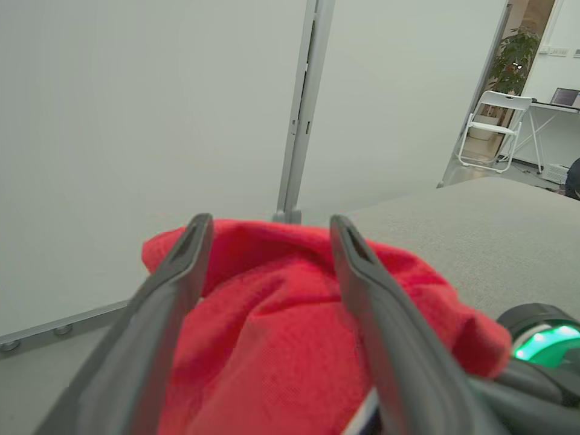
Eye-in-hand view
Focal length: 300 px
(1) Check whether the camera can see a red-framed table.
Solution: No.
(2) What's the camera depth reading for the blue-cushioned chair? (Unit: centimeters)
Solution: I don't see the blue-cushioned chair anywhere in the frame.
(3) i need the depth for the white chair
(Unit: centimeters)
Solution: Approximately 344.5 centimetres.
